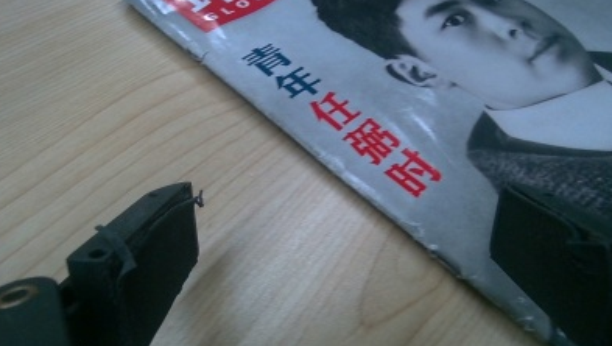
Give the depth of the spot at (x=390, y=116) relative to the camera.
13.9 cm

Camera distance of the spot at (x=547, y=33)?
16.6 cm

the depth at the spot at (x=14, y=112)?
14.0 cm

If I'm looking through this camera, how far away is the spot at (x=438, y=343)?
10.0 cm

Distance of the spot at (x=156, y=259) from the lens?
7.0 cm

